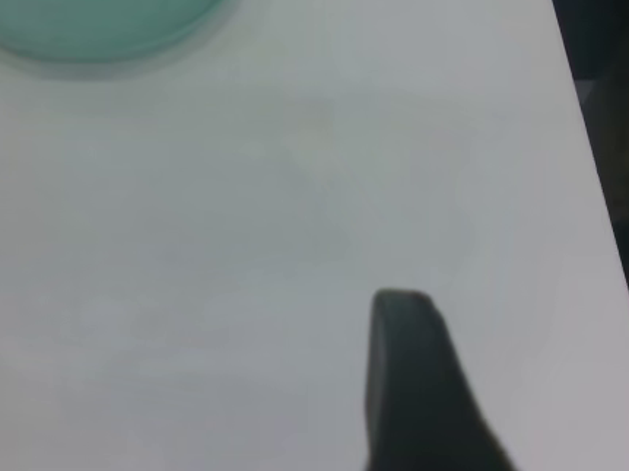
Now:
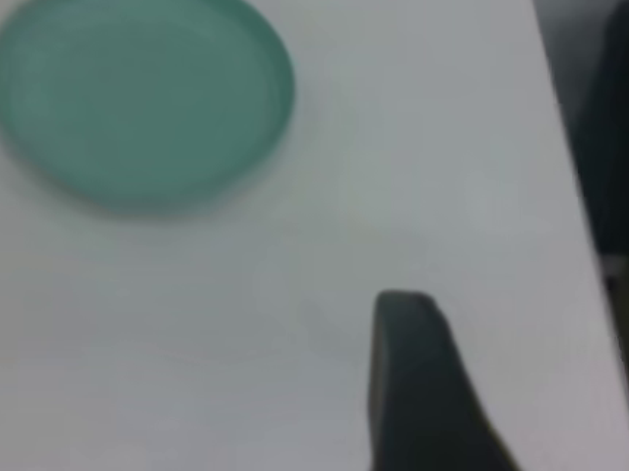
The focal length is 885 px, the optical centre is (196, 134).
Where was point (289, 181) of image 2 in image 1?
[251, 23]
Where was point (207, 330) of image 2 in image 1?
[176, 180]
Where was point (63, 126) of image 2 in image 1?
out of view
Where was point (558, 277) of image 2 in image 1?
[533, 97]
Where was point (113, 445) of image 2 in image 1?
[87, 301]
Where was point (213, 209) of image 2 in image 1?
[173, 58]
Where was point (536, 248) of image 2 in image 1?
[510, 70]
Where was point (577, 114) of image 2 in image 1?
out of view
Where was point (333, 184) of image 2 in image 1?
[297, 22]
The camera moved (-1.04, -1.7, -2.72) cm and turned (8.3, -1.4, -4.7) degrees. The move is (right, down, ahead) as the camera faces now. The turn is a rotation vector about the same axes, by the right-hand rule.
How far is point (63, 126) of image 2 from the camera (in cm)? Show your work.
Same point in image 1: out of view, so can't triangulate
Estimated depth ≈ 57.9 cm
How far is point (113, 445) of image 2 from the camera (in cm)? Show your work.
Same point in image 1: (87, 301)
Lens distortion: small
With the camera's turn undone = (87, 301) rotated by (-8.3, 1.4, 4.7) degrees = (86, 428)
Shift in x = 86 - 113 = -27 px
Pixels from centre = 86 - 196 = -110 px
Depth = (focal length · move right - pixels from centre · move ahead) / shift = (885 · (-1.04) - (-110) · (-2.72)) / (-27) = (-920.4 - 299.2) / (-27) = -1219.6 / (-27) = 45.2 cm
